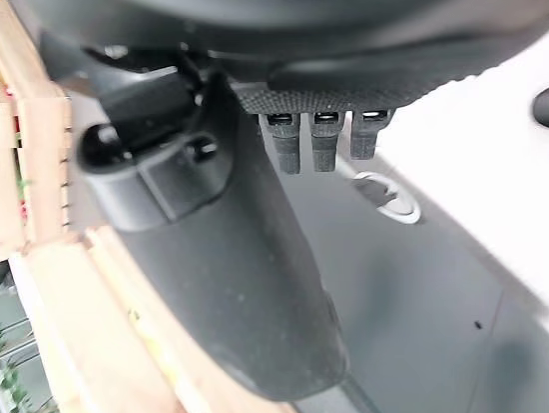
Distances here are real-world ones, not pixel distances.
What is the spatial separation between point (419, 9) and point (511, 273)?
0.62 metres

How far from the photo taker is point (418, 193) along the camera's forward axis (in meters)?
0.57

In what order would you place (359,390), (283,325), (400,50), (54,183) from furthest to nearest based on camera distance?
(54,183)
(359,390)
(283,325)
(400,50)

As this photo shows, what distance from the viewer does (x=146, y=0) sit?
0.140ft

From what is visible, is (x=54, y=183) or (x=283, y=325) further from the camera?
(x=54, y=183)

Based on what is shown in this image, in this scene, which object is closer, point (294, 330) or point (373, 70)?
point (373, 70)

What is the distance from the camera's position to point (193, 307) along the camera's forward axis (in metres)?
0.07

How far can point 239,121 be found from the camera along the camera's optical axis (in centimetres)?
6.0

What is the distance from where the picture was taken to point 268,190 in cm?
6.7

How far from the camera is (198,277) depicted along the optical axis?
0.211 ft

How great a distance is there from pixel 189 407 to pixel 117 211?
31.5 cm

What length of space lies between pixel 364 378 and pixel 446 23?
31.8 cm

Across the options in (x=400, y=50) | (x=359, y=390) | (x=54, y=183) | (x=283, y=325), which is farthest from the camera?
(x=54, y=183)

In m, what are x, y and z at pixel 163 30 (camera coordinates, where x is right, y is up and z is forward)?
(-0.017, 0.027, 0.047)

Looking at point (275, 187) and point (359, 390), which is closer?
point (275, 187)

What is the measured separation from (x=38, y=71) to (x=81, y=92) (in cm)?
58.6

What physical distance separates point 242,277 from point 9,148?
0.56 meters

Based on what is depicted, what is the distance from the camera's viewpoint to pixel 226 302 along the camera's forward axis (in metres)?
0.07

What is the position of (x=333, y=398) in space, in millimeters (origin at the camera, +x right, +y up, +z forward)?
(55, -176, 278)

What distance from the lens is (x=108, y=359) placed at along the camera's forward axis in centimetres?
31.1

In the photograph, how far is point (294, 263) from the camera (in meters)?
0.08

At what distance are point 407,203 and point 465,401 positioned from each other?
33.8 centimetres

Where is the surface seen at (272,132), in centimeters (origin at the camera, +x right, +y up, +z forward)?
(-0.1, 3.1, 12.5)
